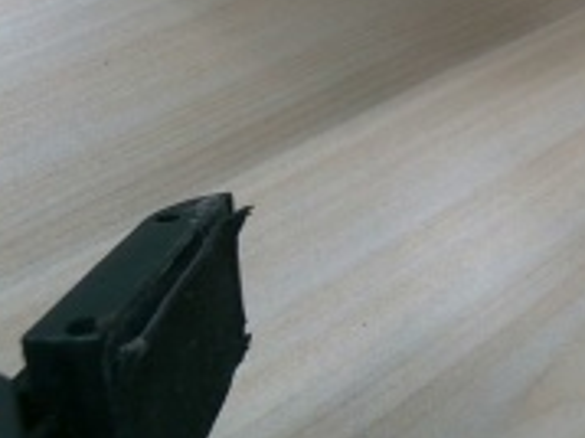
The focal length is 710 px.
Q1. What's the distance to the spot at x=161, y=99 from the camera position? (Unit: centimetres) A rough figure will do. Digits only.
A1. 17

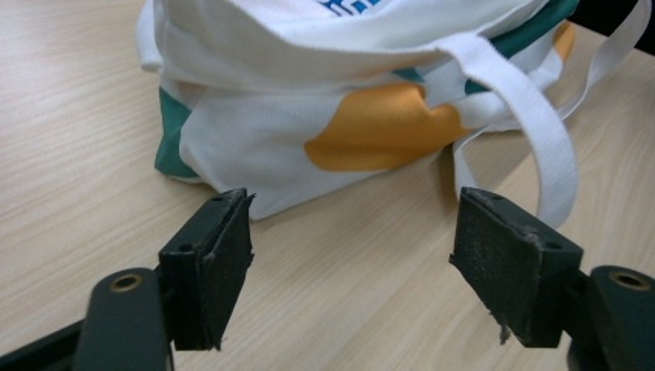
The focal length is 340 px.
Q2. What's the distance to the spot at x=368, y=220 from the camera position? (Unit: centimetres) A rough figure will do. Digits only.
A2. 20

